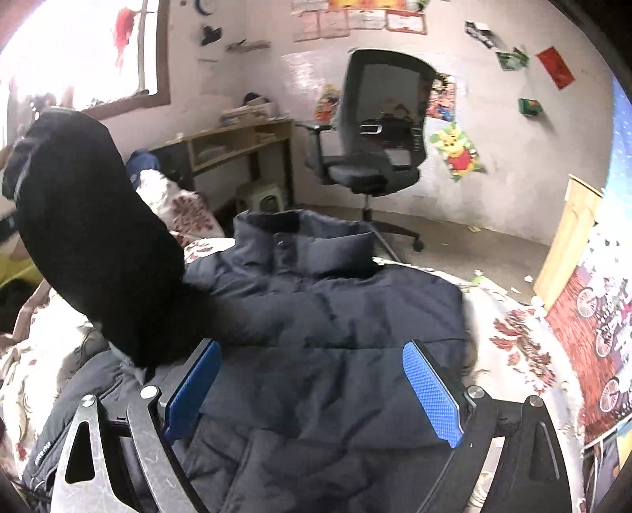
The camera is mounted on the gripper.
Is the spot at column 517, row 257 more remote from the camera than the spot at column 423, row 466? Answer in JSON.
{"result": true}

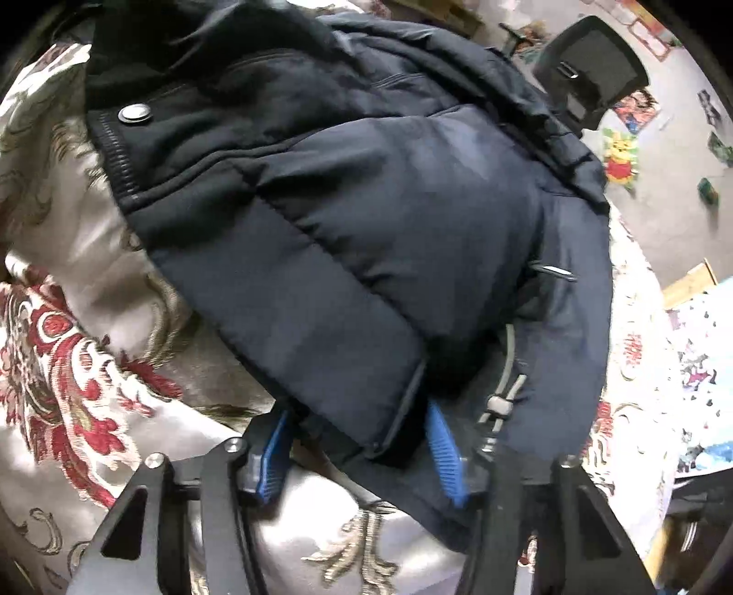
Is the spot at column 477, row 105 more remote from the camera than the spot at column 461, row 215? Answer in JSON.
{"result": true}

